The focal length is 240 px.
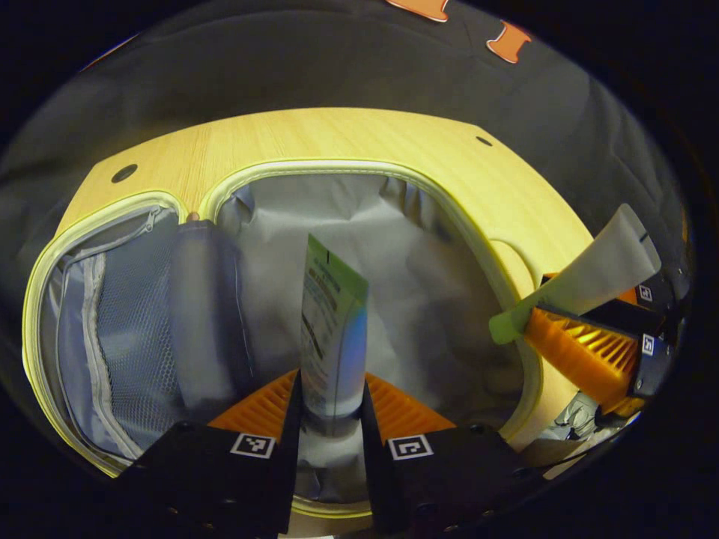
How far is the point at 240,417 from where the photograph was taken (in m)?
0.075

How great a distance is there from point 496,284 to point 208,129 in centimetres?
53.8

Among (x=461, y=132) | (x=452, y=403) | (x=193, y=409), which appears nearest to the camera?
(x=193, y=409)

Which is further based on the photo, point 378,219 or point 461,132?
point 461,132

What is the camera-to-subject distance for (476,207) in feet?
1.116

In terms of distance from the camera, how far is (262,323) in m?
0.174

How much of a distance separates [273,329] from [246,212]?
0.125 metres

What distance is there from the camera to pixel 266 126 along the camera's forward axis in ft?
1.149

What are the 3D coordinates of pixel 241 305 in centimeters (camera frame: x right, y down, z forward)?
(-9.6, 3.4, 17.6)

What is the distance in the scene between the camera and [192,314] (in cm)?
11.0

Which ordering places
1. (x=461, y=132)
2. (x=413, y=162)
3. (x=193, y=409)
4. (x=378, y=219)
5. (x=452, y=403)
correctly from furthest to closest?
(x=461, y=132) > (x=413, y=162) > (x=378, y=219) > (x=452, y=403) > (x=193, y=409)

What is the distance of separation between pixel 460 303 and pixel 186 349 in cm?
21.8

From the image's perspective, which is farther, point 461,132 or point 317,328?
point 461,132

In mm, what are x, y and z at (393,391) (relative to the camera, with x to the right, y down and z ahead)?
(20, 74, 114)

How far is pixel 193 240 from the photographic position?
0.416ft

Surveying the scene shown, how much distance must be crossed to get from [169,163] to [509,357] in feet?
1.719

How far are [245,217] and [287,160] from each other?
0.072 m

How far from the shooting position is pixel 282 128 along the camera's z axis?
1.163 ft

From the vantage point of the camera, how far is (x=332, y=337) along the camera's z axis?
0.087m

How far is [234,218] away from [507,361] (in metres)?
0.278

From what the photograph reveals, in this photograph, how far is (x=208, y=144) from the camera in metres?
0.299

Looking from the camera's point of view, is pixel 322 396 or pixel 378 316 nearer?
pixel 322 396

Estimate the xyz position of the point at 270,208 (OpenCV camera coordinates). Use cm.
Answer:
(-8.5, -6.8, 21.4)
